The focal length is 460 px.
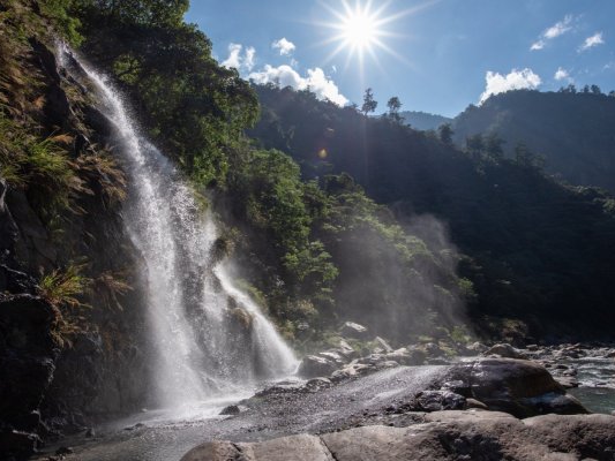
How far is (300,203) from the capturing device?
36.5 metres

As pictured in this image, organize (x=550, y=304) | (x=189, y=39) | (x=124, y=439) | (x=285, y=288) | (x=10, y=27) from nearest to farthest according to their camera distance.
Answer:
(x=124, y=439) < (x=10, y=27) < (x=189, y=39) < (x=285, y=288) < (x=550, y=304)

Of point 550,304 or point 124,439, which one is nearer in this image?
point 124,439

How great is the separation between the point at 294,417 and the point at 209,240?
40.6 feet

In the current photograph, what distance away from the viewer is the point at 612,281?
7817 cm

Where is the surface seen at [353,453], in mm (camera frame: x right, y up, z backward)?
(551, -2674, -5490)

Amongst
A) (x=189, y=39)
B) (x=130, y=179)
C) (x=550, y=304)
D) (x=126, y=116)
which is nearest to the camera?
(x=130, y=179)

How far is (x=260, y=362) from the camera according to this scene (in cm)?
1878

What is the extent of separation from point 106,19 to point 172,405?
20.2 metres

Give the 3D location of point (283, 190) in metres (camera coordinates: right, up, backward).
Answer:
(-1.92, 3.14, -36.13)

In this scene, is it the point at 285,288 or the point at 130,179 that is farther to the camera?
the point at 285,288

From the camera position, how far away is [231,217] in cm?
3391

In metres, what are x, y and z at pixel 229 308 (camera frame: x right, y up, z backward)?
(-3.24, -3.22, -18.84)

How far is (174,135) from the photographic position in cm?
2162

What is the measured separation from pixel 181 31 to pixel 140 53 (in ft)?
8.19

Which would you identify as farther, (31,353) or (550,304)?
(550,304)

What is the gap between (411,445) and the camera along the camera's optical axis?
549 centimetres

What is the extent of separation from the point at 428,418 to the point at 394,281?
40861 mm

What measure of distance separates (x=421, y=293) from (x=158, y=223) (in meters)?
37.9

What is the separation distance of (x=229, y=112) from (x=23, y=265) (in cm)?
1753

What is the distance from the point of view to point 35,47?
11.6 metres

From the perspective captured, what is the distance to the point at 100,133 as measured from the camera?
14200mm

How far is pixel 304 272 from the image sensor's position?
33125mm
